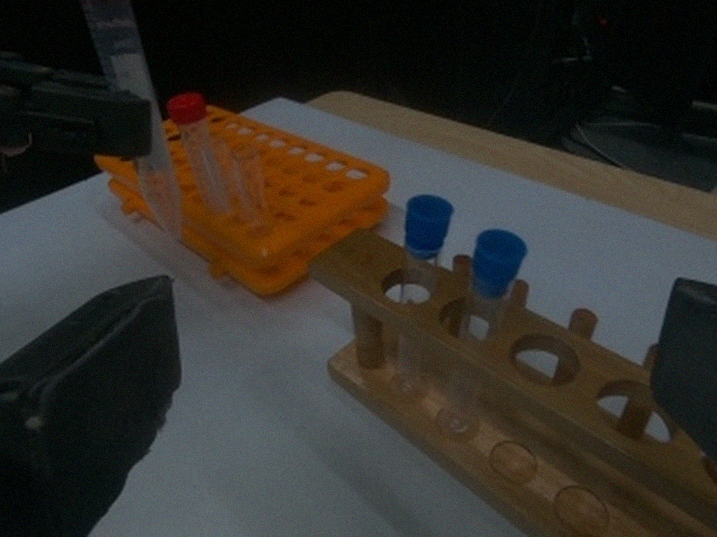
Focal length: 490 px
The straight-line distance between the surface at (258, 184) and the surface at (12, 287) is 226mm.
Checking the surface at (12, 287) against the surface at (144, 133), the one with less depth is the surface at (144, 133).
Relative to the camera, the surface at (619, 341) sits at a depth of 270mm.
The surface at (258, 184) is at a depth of 279mm.
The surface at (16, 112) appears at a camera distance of 172mm.
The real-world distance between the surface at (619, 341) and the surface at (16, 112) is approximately 300mm.
